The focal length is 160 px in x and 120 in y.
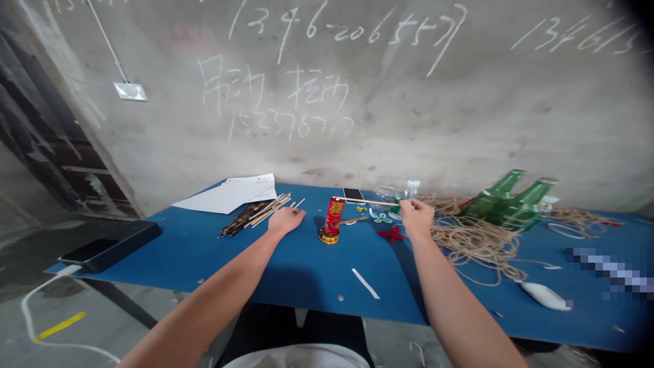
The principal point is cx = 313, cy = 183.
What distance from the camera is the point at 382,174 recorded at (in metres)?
0.777

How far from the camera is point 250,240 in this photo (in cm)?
40.5

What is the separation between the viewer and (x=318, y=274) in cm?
32.5

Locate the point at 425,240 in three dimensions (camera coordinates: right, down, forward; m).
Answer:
(0.235, 0.158, 0.336)

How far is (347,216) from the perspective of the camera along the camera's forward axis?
1.800ft

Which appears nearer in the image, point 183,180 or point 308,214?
point 308,214

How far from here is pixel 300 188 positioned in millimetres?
786

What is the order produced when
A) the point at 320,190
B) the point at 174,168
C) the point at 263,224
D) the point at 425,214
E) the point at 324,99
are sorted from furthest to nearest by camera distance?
the point at 174,168
the point at 320,190
the point at 324,99
the point at 263,224
the point at 425,214

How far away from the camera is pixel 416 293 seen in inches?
12.39

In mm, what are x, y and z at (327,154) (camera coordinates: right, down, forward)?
(66, -180, 743)

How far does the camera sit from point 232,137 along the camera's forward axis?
74.4 centimetres

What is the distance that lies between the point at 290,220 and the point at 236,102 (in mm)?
666

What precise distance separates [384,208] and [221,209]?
57.2 cm

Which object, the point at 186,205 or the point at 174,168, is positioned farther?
the point at 174,168

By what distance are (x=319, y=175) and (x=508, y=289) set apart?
708 mm

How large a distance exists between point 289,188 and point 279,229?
402mm

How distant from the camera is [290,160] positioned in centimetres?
78.3

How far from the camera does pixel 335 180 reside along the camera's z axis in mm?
817

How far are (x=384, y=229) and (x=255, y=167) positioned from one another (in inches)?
27.32

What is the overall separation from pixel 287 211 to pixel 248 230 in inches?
5.08

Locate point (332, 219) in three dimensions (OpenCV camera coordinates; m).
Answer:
(0.046, 0.115, 0.387)

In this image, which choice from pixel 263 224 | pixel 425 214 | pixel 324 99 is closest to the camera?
pixel 425 214

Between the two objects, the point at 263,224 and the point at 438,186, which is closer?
the point at 263,224
